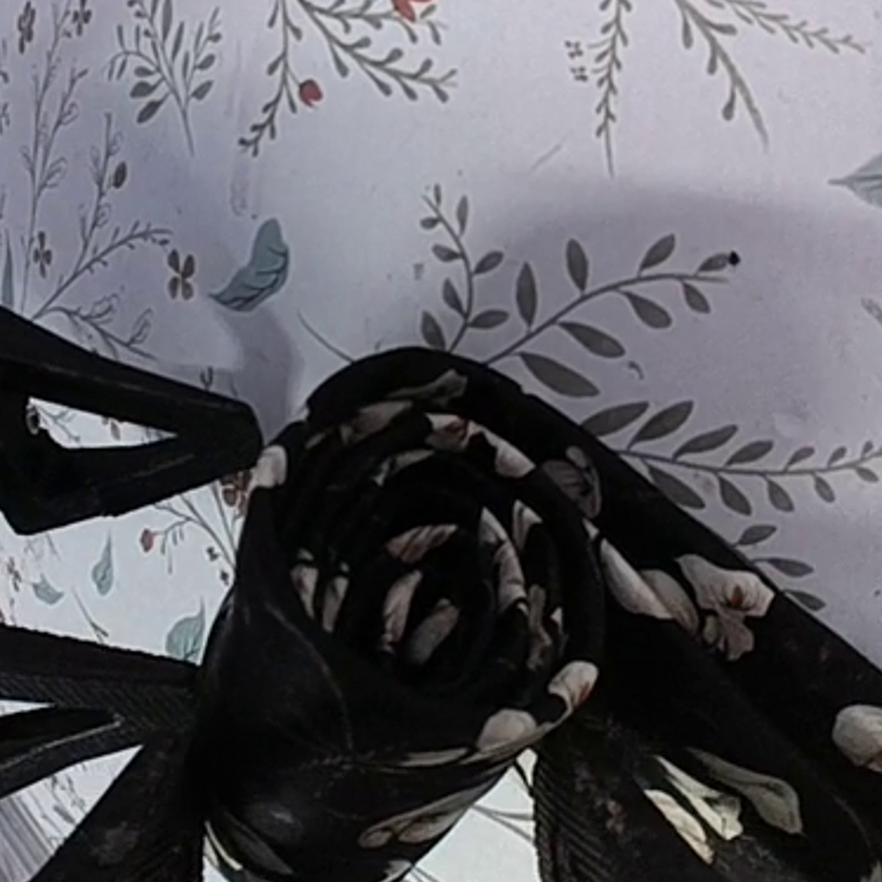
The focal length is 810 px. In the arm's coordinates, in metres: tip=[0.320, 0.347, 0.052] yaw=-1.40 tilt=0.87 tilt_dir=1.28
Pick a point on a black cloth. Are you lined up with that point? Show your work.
Black cloth: pixel (465, 595)
Spot straight below the gripper: (368, 755)
Gap right in the image: about 0.009 m
Gap up in the image: about 0.023 m
Image right, in the arm's axes = (cos(yaw), sin(yaw)) = (cos(-1.40), sin(-1.40)) = (0.170, -0.985)
Image up, in the arm's axes = (-sin(yaw), cos(yaw)) = (0.985, 0.170)
Move = gap right * image right + gap up * image up = 0.009 * (0.170, -0.985) + 0.023 * (0.985, 0.170) = (0.024, -0.005) m
Target = tip + move = (0.320, 0.347) + (0.024, -0.005) = (0.344, 0.342) m
Distance to move = sqrt(0.024^2 + (-0.005)^2) = 0.025 m
Lined up (within 0.02 m)? 0.025 >= 0.02, so no
